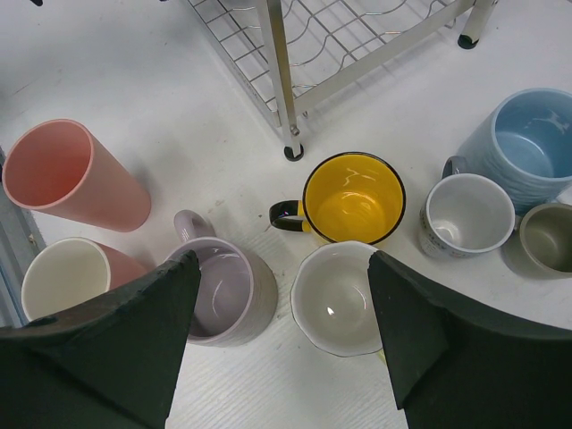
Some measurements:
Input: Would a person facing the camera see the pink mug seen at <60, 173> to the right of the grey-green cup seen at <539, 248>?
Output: Yes.
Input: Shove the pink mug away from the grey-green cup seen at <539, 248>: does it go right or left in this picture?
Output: Left.
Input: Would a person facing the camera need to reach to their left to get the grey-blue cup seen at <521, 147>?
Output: Yes.
